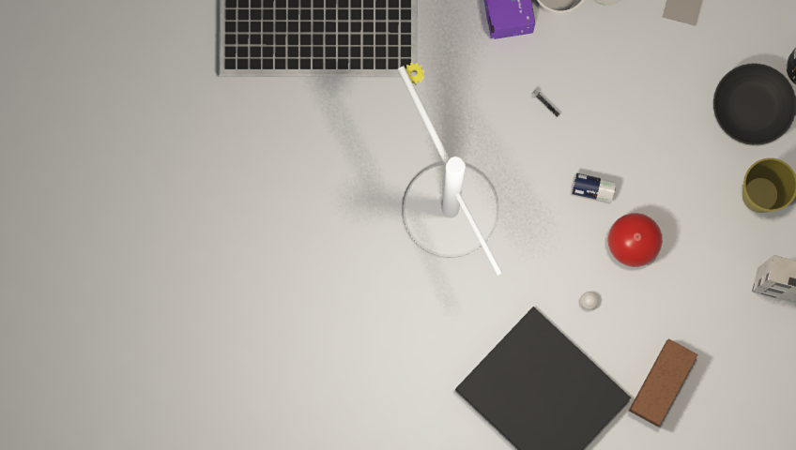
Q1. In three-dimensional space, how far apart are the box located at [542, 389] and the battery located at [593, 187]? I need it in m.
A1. 0.31

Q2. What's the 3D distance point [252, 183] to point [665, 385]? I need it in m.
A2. 0.69

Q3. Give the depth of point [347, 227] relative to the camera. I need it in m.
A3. 3.68

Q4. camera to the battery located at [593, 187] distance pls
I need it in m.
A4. 3.65

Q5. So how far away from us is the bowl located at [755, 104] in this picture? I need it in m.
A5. 3.70

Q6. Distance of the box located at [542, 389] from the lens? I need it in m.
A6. 3.62

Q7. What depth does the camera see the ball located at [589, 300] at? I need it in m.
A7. 3.64

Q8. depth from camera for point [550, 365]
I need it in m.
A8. 3.63

